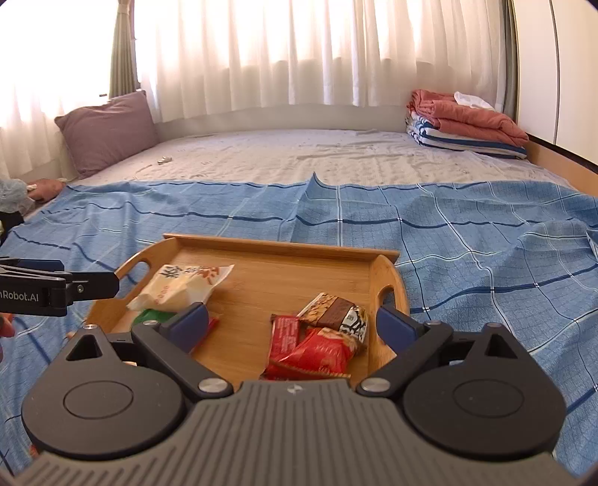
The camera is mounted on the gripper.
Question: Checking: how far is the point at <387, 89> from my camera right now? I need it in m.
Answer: 1.285 m.

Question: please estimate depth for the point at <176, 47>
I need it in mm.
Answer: 1277 mm.

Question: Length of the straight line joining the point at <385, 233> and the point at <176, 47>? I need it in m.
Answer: 1.662 m.

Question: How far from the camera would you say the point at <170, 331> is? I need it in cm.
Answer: 9.2 cm.

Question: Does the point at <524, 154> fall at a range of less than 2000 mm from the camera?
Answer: Yes.

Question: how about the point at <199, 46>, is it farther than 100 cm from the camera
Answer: Yes.

